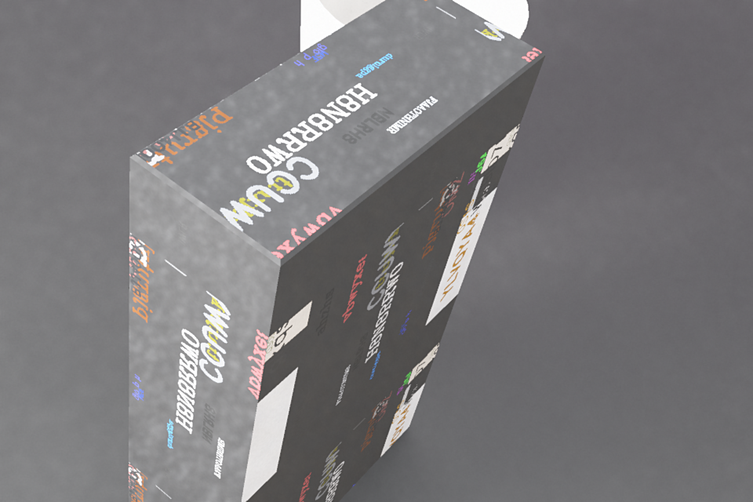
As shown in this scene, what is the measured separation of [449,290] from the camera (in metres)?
0.299

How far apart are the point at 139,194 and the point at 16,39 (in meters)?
0.299

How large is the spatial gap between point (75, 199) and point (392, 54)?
21.4 cm

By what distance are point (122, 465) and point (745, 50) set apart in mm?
410

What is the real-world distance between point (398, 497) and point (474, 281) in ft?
0.346

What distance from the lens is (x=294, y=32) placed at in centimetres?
50.6

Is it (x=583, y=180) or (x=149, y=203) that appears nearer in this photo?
(x=149, y=203)

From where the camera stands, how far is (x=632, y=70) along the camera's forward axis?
536 millimetres

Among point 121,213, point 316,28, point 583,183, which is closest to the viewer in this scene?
point 316,28

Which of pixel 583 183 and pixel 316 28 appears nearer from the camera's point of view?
pixel 316 28

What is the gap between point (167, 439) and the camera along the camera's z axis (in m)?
0.256

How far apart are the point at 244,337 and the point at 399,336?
8.2 cm

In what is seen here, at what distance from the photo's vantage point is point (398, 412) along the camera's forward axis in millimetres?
335

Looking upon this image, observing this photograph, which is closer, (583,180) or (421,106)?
(421,106)

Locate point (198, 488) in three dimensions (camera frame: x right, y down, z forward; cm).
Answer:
(-4.5, 6.0, 26.1)

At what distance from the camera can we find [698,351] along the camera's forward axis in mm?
413

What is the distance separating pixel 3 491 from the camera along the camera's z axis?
321 millimetres

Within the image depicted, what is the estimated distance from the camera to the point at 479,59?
238 millimetres

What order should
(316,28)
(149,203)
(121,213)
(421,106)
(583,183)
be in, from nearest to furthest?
(149,203) < (421,106) < (316,28) < (121,213) < (583,183)

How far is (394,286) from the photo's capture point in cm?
25.1

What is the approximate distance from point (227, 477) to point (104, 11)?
0.311m

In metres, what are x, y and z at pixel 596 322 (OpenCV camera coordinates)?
(0.088, 0.029, 0.413)

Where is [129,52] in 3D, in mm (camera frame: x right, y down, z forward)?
(-113, -91, 474)
